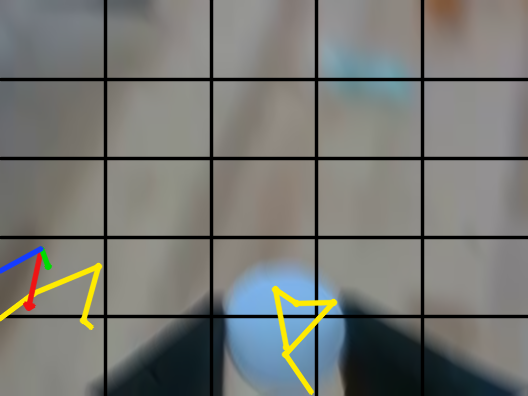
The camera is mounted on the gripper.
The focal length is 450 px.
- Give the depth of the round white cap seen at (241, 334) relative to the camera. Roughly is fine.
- about 94 millimetres
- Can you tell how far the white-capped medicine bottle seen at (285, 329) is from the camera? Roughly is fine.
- about 95 millimetres
